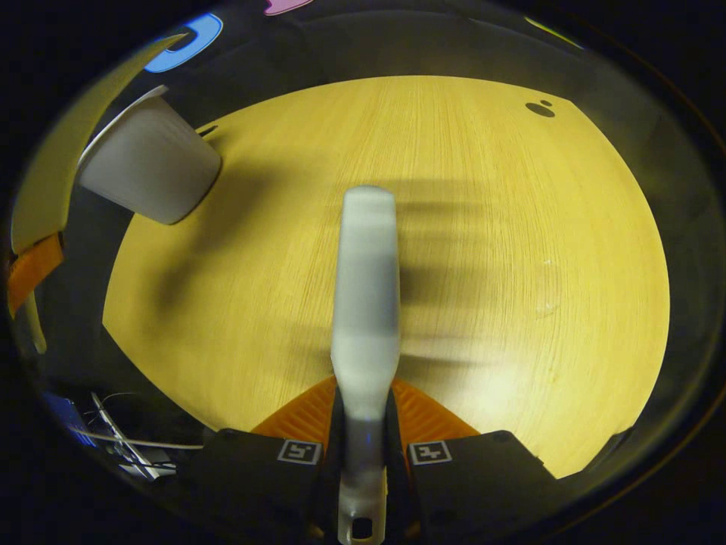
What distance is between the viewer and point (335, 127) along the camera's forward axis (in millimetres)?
294

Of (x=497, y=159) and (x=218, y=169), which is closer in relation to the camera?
(x=497, y=159)

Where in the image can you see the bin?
(148, 170)

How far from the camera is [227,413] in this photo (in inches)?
7.85

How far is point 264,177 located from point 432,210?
0.762ft

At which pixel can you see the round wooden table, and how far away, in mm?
[481,250], 193 mm

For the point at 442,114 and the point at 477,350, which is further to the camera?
the point at 442,114

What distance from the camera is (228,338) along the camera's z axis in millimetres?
228

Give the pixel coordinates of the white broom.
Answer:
(366, 296)

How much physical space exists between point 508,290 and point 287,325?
0.661 ft

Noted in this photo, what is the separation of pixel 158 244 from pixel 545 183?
603mm

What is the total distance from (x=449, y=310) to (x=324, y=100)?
0.45 m

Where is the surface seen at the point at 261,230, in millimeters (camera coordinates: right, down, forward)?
(-118, -56, 260)

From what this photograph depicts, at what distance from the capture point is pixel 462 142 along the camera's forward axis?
234 millimetres

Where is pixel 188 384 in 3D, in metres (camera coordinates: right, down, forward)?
(-0.231, 0.165, 0.224)

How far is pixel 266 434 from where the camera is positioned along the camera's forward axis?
0.244 ft

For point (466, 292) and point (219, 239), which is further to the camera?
point (219, 239)

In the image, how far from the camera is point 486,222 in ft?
0.65

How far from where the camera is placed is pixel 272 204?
10.59 inches

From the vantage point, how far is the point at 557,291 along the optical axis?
6.41 inches
